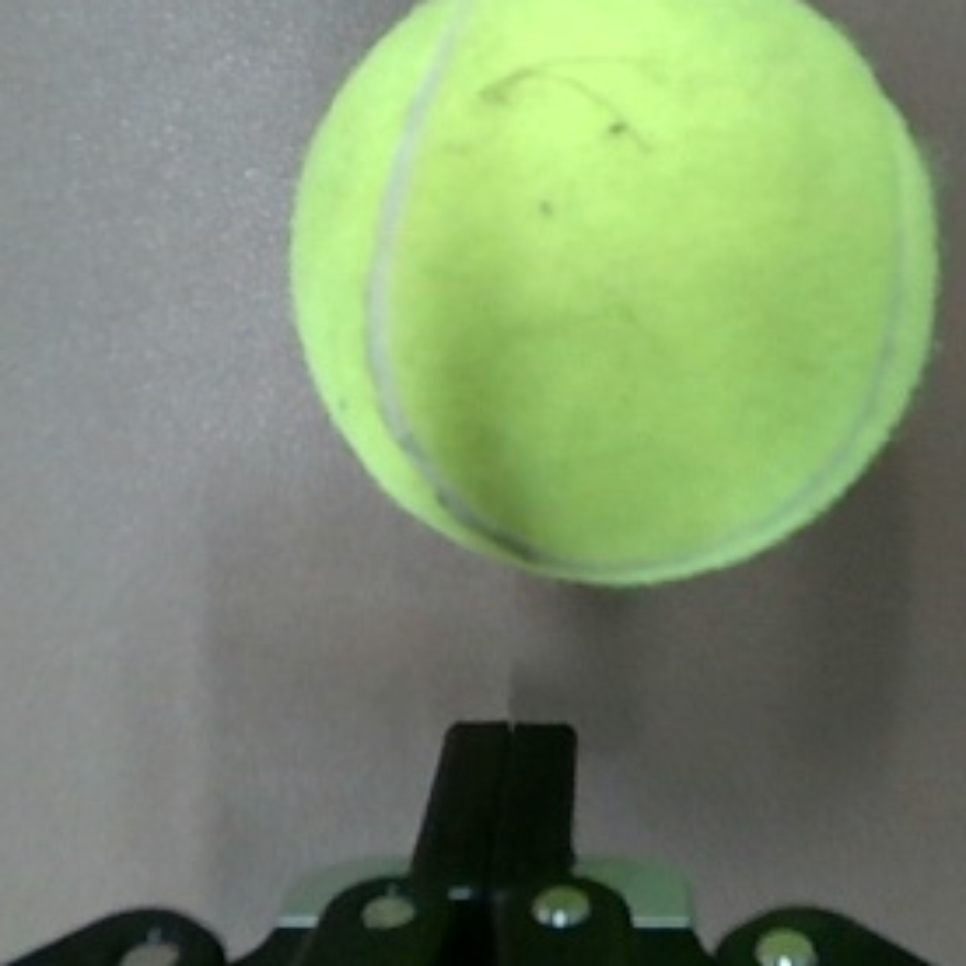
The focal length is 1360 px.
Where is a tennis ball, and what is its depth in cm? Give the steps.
Pixel: (617, 239)
Edges: (292, 262), (936, 262)
Apparent size = 936 − 292 = 644 px
Actual size ≈ 6.2 cm
Distance from the camera = focal length × actual size / apparent size = 1360 × 6.2 / 644 = 13.1 cm
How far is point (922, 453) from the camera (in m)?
0.171
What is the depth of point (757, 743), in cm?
17.4
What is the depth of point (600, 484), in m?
0.124
